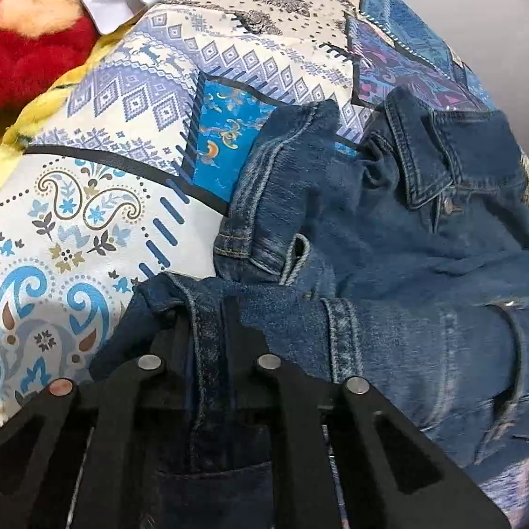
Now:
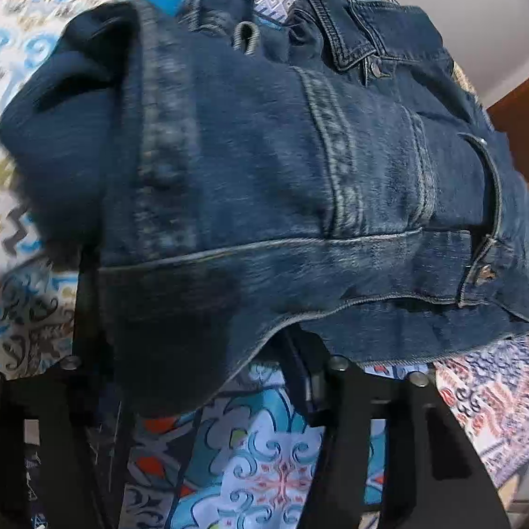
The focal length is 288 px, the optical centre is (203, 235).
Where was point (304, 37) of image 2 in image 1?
[379, 179]
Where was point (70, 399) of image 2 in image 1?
on the gripper
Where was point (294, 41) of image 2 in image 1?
[367, 184]
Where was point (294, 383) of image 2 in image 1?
on the gripper
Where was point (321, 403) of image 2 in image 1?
on the gripper
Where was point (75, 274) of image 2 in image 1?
hidden
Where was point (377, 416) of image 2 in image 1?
on the gripper
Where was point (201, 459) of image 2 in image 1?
out of view
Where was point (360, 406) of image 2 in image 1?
on the gripper
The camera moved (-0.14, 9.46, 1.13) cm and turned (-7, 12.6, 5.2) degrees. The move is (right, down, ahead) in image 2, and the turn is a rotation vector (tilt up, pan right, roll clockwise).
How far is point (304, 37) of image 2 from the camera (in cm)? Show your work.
Same point in image 1: (379, 179)
Lens distortion: too large to triangulate
Depth ≈ 19.7 cm
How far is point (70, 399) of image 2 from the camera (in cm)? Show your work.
Same point in image 1: it moves with the camera, so can't triangulate
Depth ≈ 6.5 cm
